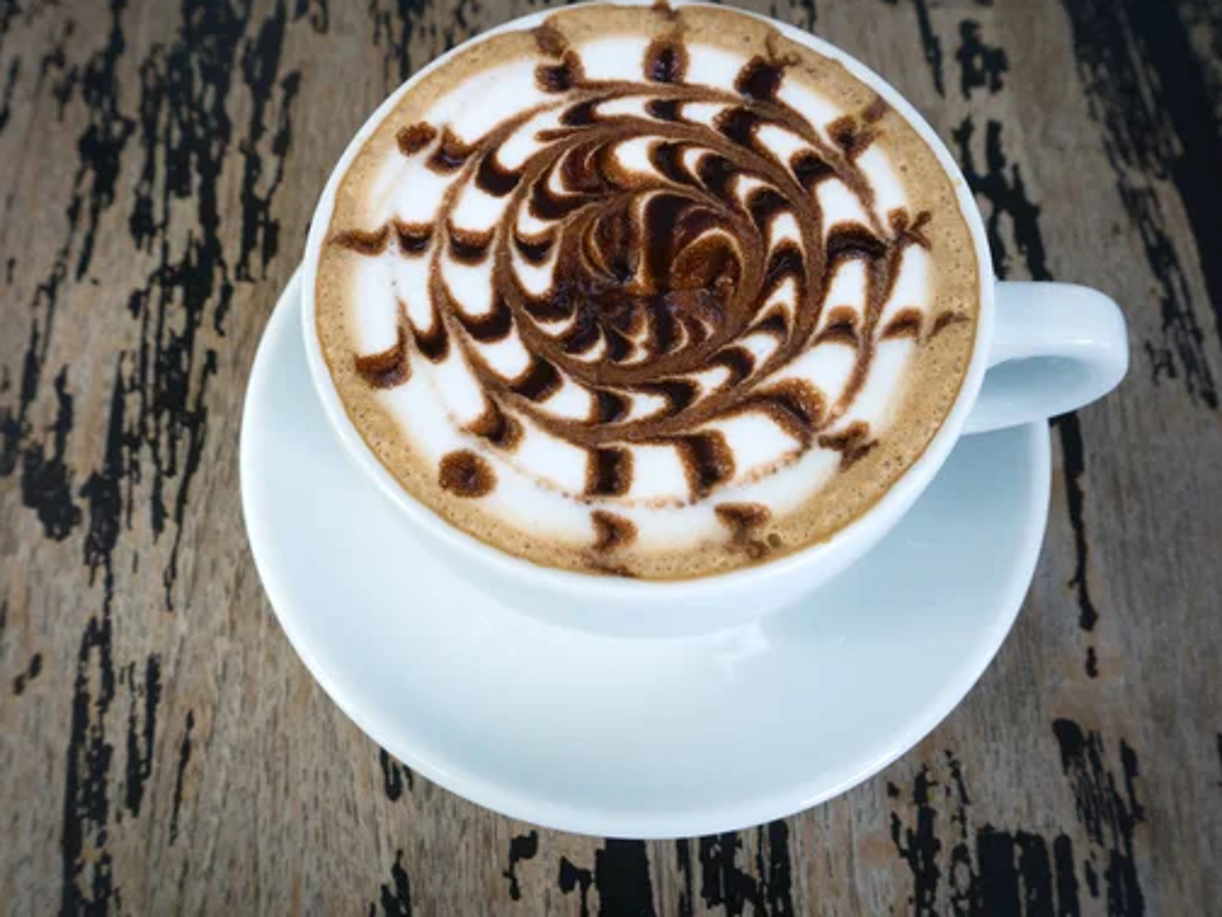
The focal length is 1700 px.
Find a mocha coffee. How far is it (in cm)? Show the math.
Pixel: (646, 289)
Edges: (321, 275), (975, 309)
Apparent size = √((975 - 321)² + (309 - 275)²) = 655 px
Actual size ≈ 10.5 cm
Depth = focal length · actual size / apparent size = 1700 · 10.5 / 655 = 27.3 cm
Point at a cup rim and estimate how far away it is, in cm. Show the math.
Pixel: (636, 585)
Edges: (306, 348), (980, 382)
Apparent size = √((980 - 306)² + (382 - 348)²) = 675 px
Actual size ≈ 10.2 cm
Depth = focal length · actual size / apparent size = 1700 · 10.2 / 675 = 25.7 cm
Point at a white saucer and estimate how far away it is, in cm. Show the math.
Pixel: (629, 695)
Edges: (272, 600), (978, 673)
Apparent size = √((978 - 272)² + (673 - 600)²) = 710 px
Actual size ≈ 12.0 cm
Depth = focal length · actual size / apparent size = 1700 · 12.0 / 710 = 28.7 cm
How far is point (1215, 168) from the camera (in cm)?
36.9
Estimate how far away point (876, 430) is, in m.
0.263
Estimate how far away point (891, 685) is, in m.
0.285
